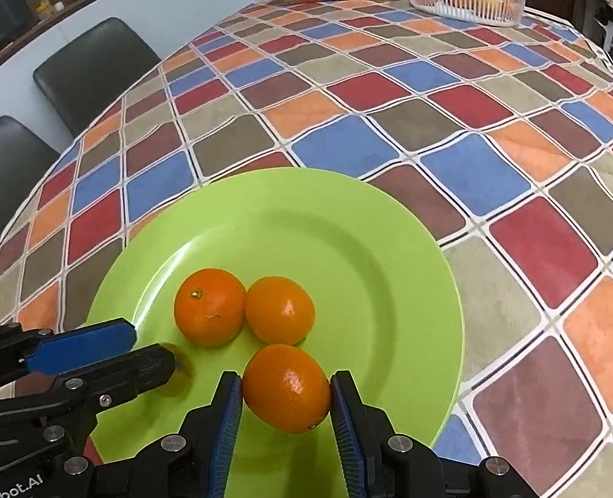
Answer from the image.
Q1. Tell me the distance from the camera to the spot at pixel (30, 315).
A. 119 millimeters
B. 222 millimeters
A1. B

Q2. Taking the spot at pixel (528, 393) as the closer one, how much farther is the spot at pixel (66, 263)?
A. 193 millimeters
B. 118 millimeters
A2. B

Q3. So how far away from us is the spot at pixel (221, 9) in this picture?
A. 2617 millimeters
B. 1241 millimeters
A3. B

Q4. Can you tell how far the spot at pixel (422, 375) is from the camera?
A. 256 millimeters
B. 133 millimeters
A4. B

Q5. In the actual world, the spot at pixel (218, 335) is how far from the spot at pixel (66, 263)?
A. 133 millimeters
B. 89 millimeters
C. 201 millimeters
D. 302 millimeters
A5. C

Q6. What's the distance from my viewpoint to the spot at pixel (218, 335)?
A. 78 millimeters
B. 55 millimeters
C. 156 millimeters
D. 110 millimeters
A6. C

